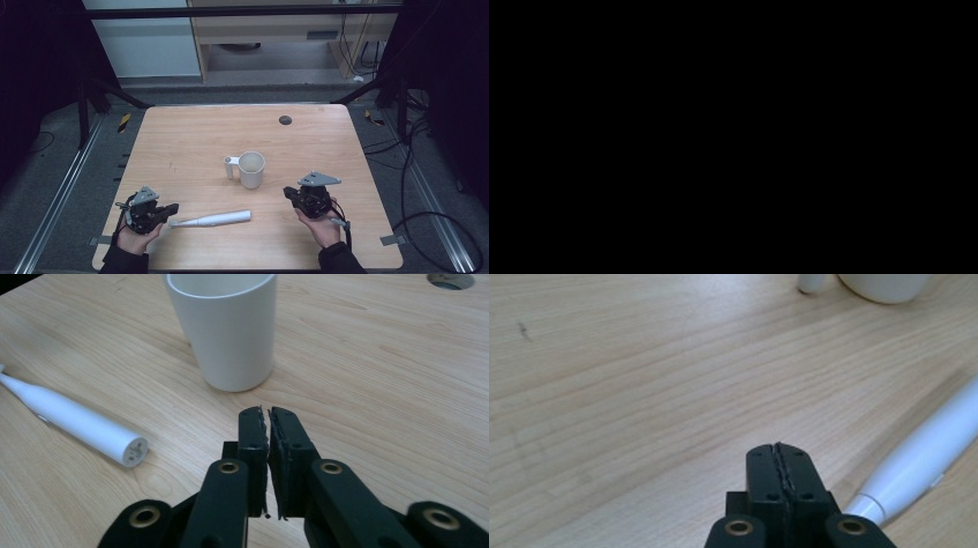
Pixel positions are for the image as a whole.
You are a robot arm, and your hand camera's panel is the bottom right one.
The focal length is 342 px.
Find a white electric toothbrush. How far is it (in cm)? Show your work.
Pixel: (941, 440)
Edge pixels: (922, 425), (955, 459)
Size in pixels = √((955 − 922)² + (459 − 425)²) = 47 px
Physical size ≈ 2.3 cm
Distance = focal length × physical size / size in pixels = 342 × 2.3 / 47 = 16.7 cm
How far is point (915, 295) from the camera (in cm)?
26.7
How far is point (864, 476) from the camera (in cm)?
17.7
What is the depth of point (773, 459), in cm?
9.7
